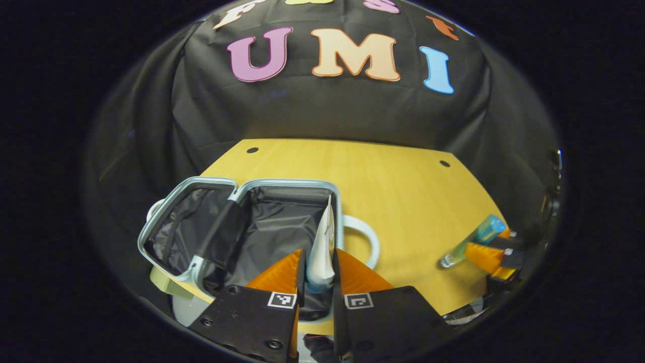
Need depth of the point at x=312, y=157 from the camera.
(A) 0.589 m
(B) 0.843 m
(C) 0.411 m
(A) 0.589 m
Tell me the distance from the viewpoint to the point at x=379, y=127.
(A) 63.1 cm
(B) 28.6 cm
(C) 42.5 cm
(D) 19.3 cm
(A) 63.1 cm
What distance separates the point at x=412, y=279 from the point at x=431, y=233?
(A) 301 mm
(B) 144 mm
(B) 144 mm
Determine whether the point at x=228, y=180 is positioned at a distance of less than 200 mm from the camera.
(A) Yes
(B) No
(B) No
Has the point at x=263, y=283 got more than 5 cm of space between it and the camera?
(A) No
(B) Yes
(B) Yes
